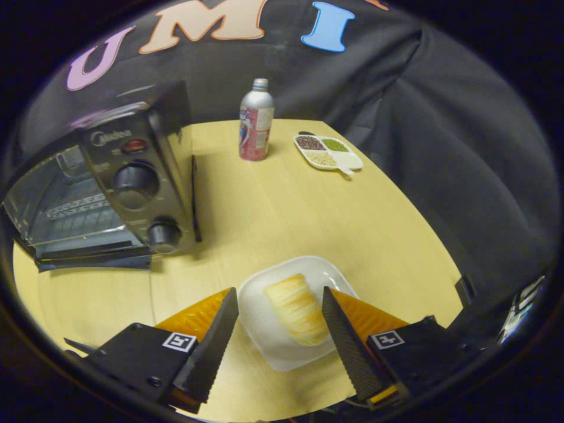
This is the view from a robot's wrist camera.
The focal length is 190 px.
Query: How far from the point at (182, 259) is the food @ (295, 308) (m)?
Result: 0.161
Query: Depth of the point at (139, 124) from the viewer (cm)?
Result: 8.4
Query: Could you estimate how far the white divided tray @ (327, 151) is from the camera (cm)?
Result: 44.2
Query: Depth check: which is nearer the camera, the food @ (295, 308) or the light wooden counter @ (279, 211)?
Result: food
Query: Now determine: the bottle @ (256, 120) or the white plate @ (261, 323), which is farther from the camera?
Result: bottle
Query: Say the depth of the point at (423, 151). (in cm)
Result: 56.3
